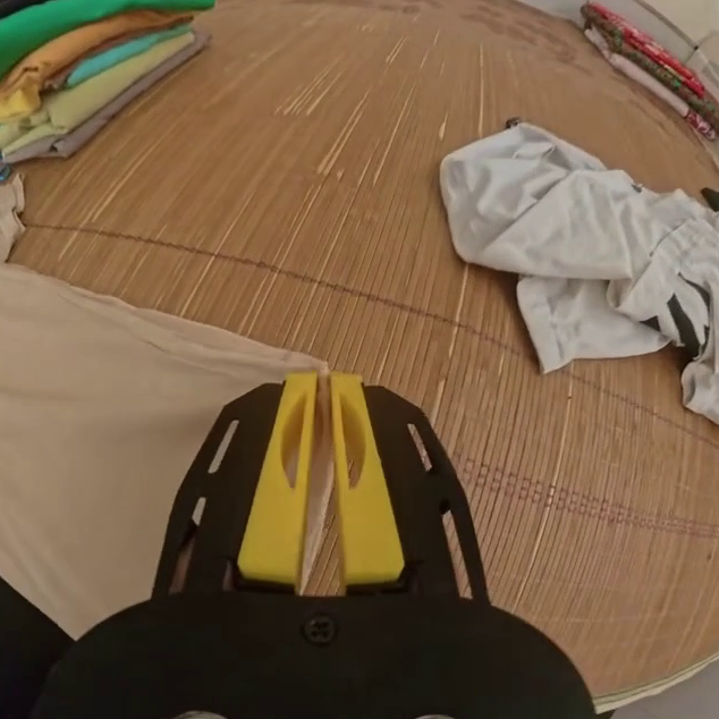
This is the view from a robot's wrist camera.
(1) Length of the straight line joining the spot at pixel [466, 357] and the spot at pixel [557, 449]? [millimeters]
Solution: Roughly 91 millimeters
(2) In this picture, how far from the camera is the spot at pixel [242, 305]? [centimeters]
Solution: Roughly 19.6 centimeters
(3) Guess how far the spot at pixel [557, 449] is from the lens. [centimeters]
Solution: Roughly 19.2 centimeters
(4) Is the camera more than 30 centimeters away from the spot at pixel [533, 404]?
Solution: No
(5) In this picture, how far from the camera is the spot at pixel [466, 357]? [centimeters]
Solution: Roughly 20.2 centimeters
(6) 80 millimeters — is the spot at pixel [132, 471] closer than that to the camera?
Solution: No
